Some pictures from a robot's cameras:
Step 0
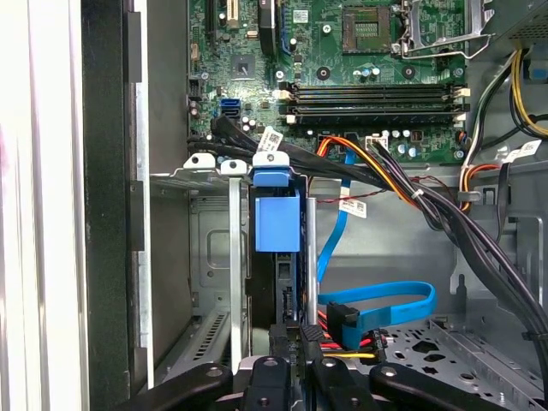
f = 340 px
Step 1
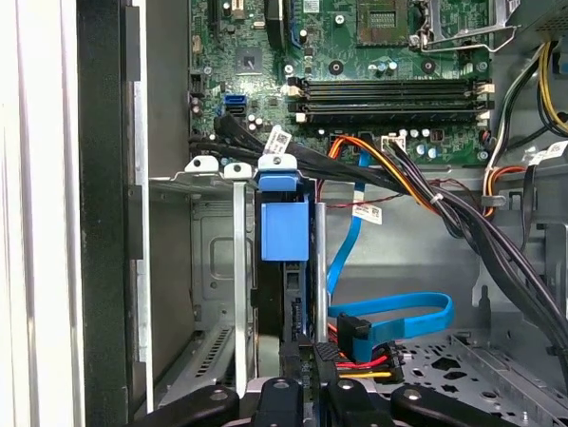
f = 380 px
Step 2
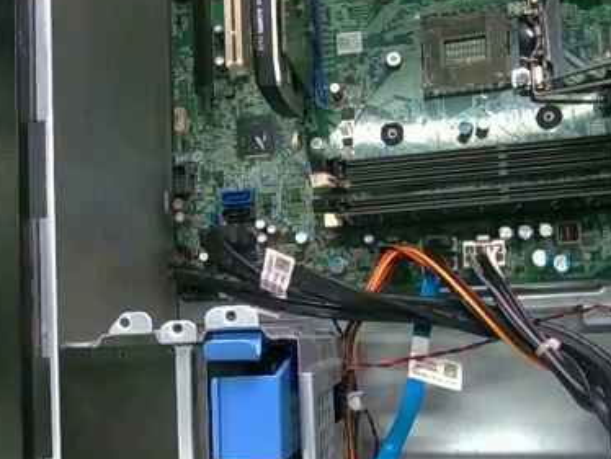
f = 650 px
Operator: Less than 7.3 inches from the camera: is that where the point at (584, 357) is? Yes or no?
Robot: no
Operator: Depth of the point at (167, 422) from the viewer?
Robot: 13.1 inches
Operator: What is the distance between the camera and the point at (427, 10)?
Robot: 13.7 inches
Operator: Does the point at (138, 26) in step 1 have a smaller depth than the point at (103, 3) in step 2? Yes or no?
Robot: yes
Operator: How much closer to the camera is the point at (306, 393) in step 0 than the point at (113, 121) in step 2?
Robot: 6.4 inches
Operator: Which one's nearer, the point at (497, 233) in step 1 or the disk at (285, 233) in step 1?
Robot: the disk at (285, 233) in step 1
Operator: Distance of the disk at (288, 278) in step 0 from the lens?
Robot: 6.7 inches
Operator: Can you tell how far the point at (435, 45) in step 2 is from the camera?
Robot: 13.5 inches
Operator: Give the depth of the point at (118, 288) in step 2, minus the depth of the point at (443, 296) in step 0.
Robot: -1.9 inches
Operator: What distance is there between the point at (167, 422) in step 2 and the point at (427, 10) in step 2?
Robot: 10.0 inches
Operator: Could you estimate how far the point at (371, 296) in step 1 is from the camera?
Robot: 12.9 inches
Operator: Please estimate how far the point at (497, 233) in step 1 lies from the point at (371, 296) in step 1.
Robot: 4.9 inches
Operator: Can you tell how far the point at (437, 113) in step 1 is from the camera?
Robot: 11.4 inches
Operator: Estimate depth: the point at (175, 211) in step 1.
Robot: 10.7 inches
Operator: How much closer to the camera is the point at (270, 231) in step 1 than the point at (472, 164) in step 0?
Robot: 5.2 inches
